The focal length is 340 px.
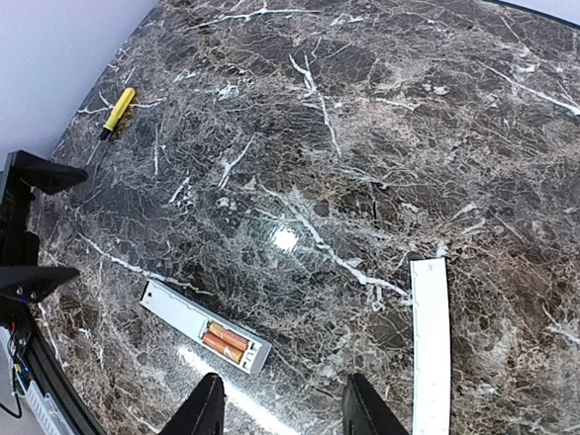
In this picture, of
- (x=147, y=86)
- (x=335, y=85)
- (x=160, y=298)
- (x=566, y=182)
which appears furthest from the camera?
(x=147, y=86)

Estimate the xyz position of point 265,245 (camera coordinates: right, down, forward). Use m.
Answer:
(-0.023, 0.027, 0.324)

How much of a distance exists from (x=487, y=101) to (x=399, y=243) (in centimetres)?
17.1

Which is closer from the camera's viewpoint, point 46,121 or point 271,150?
point 271,150

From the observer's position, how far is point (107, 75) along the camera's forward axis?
0.588m

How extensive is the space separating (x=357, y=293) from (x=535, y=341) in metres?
0.157

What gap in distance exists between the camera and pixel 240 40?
0.448m

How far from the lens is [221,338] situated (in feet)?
0.937

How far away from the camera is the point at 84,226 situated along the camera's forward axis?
449 mm

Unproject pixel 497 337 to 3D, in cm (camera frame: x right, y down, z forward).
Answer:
(16.3, 9.4, 22.1)

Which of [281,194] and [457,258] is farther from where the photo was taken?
[281,194]

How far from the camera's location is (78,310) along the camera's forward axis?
40.0 cm

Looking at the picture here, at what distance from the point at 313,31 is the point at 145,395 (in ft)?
1.605

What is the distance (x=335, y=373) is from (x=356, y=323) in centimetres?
4.6

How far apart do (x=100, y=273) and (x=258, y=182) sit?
25.4 cm

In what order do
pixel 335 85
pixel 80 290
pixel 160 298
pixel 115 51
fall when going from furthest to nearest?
1. pixel 115 51
2. pixel 80 290
3. pixel 335 85
4. pixel 160 298

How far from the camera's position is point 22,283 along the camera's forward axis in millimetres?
219

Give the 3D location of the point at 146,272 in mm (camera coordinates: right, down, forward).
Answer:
(-167, 64, 371)

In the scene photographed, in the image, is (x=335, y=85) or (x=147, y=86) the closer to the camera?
(x=335, y=85)

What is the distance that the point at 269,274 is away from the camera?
1.025ft

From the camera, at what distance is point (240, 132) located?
15.09 inches

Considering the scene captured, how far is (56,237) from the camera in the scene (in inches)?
18.75

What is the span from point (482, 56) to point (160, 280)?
43.4cm
